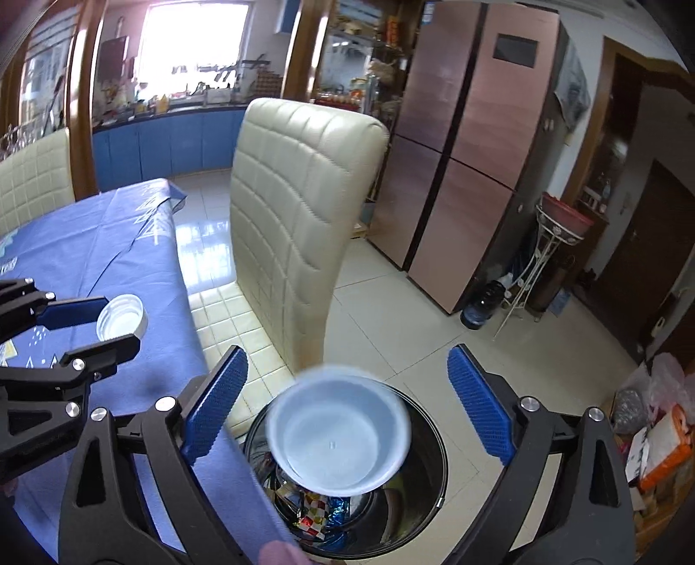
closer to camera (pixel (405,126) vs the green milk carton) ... not found
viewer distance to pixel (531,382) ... 1.2 m
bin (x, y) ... (429,486)
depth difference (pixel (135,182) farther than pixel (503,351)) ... 0.8 m
